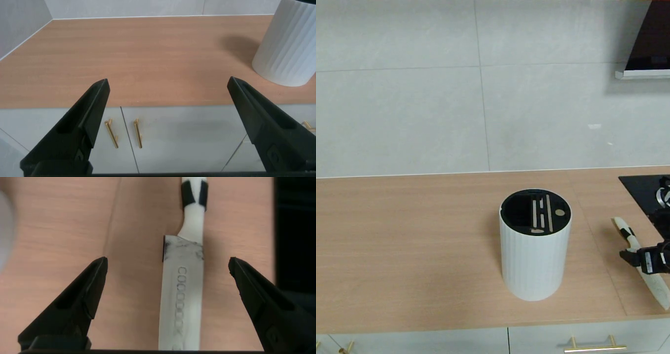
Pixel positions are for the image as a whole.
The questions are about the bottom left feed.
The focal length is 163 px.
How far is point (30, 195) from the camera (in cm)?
22.3
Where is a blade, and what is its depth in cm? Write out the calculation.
Position in the image: (167, 268)
Endpoints: (163, 262), (203, 264)
Size in the image = sqrt((203 - 163)^2 + (264 - 262)^2) = 40 px
Physical size ≈ 4.6 cm
Depth = focal length * physical size / size in the image = 163 * 4.6 / 40 = 18.7 cm
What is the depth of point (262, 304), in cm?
8.8
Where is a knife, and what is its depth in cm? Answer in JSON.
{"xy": [185, 290], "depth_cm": 17.9}
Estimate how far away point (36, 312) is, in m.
0.19
